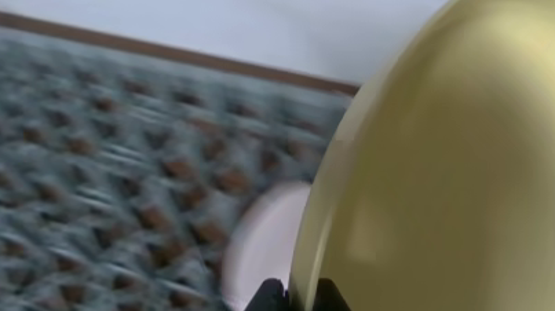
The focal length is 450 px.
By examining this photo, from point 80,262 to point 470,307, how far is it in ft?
1.089

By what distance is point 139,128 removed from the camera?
1.465 feet

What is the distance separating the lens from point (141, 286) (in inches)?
14.43

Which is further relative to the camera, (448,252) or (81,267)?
(81,267)

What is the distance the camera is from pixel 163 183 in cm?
41.4

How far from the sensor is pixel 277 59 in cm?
49.9

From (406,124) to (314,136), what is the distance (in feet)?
0.989

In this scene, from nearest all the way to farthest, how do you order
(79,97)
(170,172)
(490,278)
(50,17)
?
(490,278), (170,172), (79,97), (50,17)

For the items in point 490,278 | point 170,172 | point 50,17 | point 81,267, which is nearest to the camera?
point 490,278

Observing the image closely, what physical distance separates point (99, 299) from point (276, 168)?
18.1 cm

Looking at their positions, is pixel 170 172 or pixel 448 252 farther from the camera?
pixel 170 172

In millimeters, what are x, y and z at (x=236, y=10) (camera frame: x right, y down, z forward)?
(-42, -149, 458)

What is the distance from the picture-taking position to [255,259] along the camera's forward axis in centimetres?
29.1

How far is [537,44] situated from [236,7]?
356mm

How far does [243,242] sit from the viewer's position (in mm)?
307

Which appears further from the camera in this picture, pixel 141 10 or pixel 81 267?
pixel 141 10

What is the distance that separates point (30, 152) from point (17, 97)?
2.96 inches

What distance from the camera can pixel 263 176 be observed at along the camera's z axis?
1.339ft

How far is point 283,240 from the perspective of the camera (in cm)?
28.1

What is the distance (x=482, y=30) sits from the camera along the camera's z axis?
13.3 centimetres

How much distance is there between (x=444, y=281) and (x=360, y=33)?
0.341m

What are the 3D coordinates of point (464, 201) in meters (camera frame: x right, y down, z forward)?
(0.059, 0.014, 0.139)

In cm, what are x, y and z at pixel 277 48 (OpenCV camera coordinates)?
(0.0, -11.6, 48.5)
